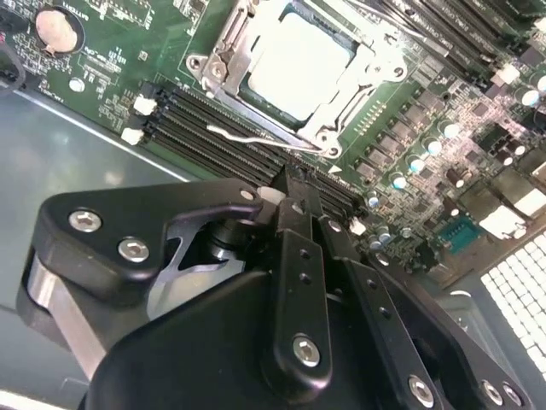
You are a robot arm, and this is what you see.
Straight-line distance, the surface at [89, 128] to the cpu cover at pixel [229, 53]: 9.5 cm.
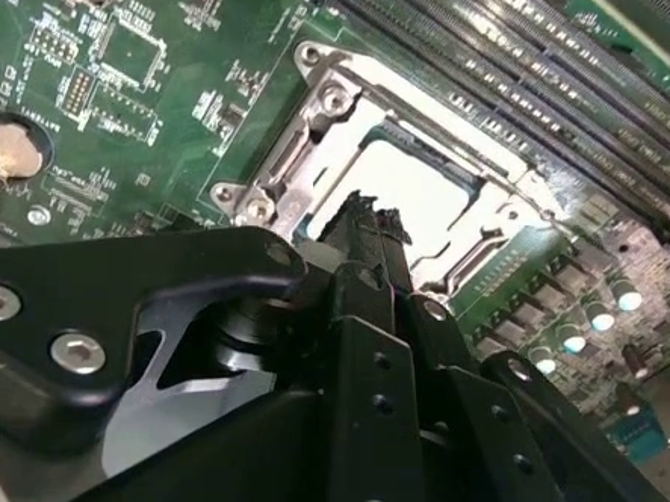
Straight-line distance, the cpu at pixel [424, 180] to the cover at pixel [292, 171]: 4.2 cm.
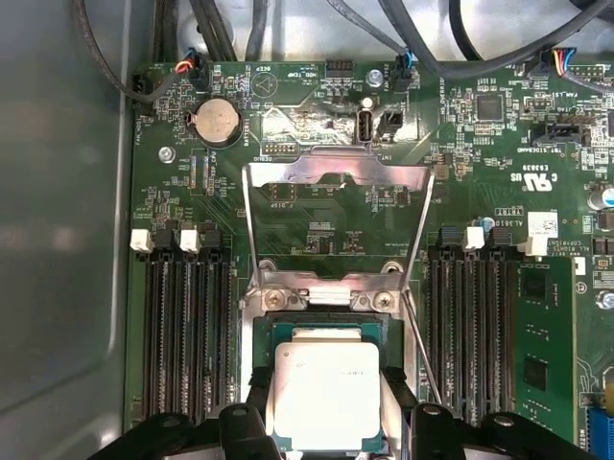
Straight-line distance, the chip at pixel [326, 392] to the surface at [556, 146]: 14.8 cm.
